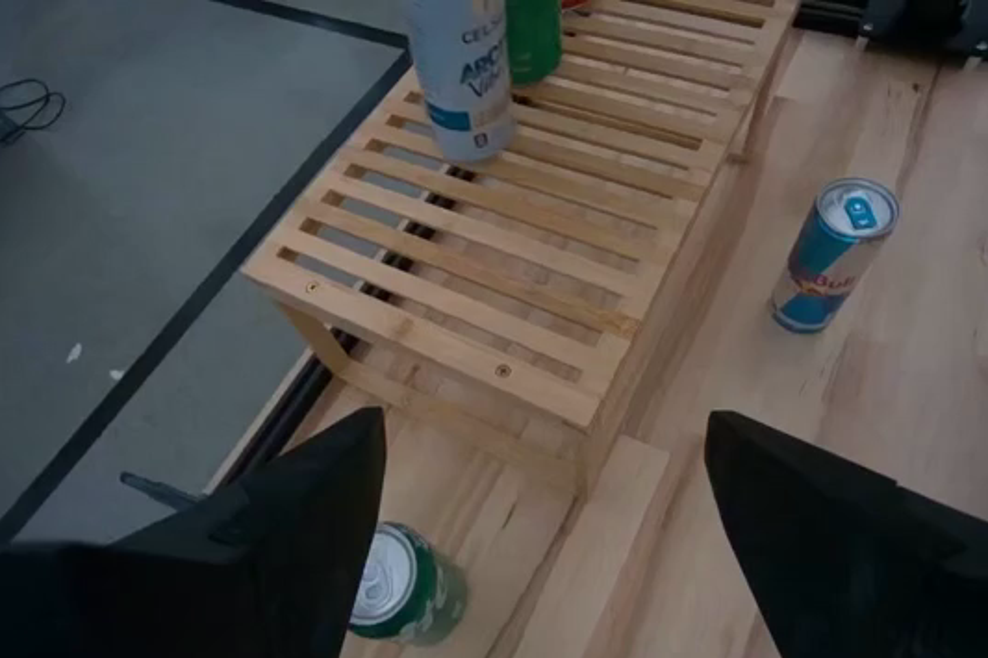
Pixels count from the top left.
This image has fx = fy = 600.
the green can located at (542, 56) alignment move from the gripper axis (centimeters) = right: 1, up: 10
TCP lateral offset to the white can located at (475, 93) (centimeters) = left: 3
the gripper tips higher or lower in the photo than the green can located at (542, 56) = lower
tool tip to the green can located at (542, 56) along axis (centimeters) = 37
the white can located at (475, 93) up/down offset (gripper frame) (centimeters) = up: 7
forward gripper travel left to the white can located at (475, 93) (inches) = 11
